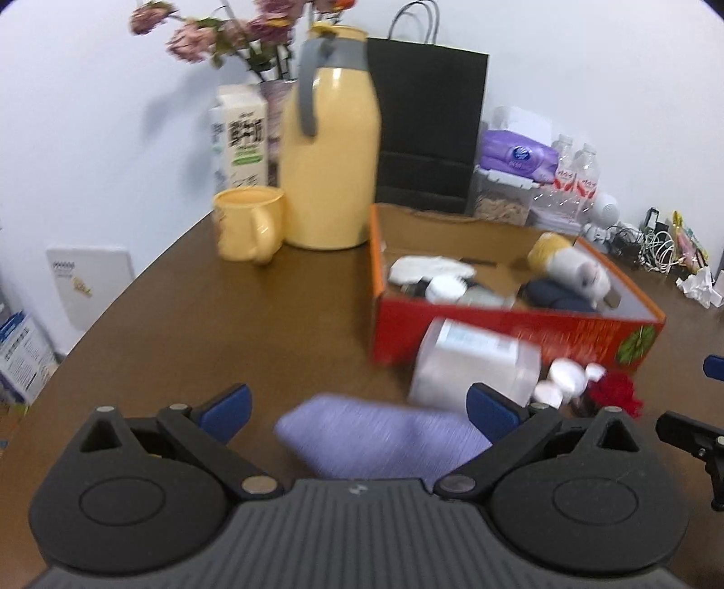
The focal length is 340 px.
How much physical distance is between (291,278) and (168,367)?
18.4cm

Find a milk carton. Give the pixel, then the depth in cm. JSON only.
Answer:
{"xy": [240, 140], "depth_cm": 45.4}

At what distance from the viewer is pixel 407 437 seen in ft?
0.679

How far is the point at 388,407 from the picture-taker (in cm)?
24.9

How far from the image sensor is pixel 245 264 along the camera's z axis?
417 mm

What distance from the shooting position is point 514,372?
0.198 metres

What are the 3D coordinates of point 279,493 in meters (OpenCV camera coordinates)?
(-0.016, 0.037, 0.058)

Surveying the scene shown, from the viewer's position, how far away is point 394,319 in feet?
0.830

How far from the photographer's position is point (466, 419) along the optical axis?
224mm

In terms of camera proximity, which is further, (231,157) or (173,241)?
(173,241)

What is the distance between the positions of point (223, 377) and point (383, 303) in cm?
14.3

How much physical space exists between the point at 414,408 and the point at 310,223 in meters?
0.291

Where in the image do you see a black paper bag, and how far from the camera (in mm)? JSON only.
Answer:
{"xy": [429, 132], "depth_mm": 500}

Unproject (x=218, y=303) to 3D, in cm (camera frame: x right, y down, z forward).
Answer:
(-15.2, 0.0, 34.1)

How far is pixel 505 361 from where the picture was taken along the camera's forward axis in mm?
201

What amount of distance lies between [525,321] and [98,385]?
0.367 meters

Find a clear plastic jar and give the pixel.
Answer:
(471, 367)

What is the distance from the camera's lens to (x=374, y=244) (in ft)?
1.046

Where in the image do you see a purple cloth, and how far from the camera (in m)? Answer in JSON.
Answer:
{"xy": [379, 435], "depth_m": 0.207}

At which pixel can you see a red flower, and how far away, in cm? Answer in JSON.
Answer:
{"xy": [617, 392], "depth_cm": 21.7}

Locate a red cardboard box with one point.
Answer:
[507, 329]

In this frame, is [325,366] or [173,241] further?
[173,241]
